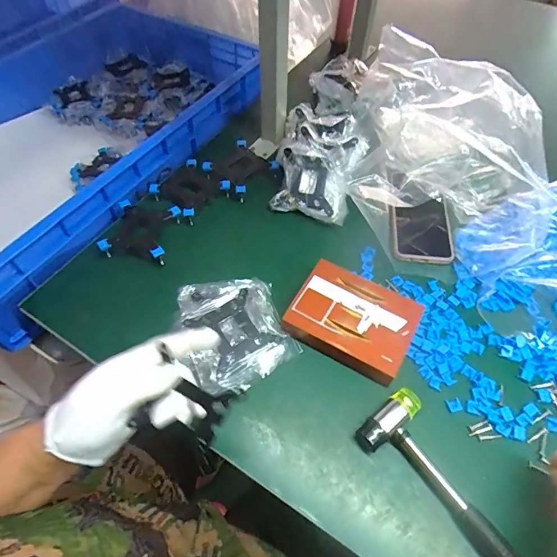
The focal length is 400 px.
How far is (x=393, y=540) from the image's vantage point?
0.365m

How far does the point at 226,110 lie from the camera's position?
0.727 m

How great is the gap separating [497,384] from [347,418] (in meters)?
0.173

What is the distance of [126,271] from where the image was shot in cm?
53.2

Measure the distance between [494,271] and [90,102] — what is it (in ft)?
2.400

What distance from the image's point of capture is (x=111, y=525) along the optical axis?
29.9cm

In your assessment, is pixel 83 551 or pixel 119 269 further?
pixel 119 269

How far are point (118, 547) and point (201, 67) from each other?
84.8cm

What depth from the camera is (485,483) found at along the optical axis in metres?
0.397

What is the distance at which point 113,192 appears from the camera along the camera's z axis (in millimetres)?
568

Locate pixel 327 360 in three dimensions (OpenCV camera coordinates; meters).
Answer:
(0.056, 0.094, 0.460)

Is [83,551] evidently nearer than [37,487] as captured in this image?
Yes

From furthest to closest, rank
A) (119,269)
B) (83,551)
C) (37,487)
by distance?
(119,269) > (37,487) > (83,551)

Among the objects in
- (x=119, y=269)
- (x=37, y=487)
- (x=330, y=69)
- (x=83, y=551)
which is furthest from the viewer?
(x=330, y=69)

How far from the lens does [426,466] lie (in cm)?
38.7

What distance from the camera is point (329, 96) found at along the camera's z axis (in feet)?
2.426

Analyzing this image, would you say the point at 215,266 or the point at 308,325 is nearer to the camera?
the point at 308,325

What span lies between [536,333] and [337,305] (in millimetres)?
241

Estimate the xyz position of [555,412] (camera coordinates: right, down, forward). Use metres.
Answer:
(0.297, 0.144, 0.431)

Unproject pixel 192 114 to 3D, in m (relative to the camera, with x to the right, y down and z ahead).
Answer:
(-0.137, -0.262, 0.640)

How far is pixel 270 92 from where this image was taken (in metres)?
0.610

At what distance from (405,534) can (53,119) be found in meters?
0.844

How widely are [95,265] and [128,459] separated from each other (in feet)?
0.891
